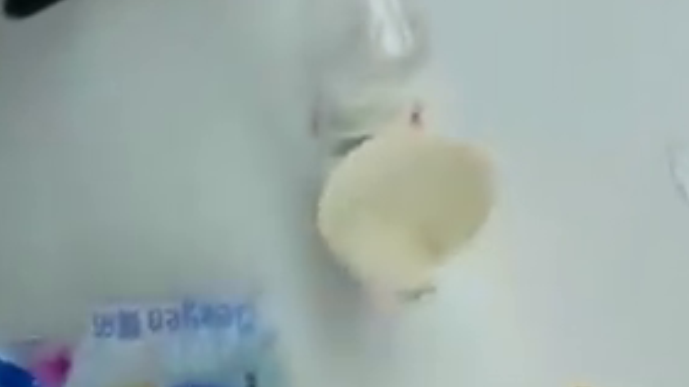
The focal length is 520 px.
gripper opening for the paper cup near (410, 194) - 6 cm
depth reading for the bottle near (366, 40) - 19 cm
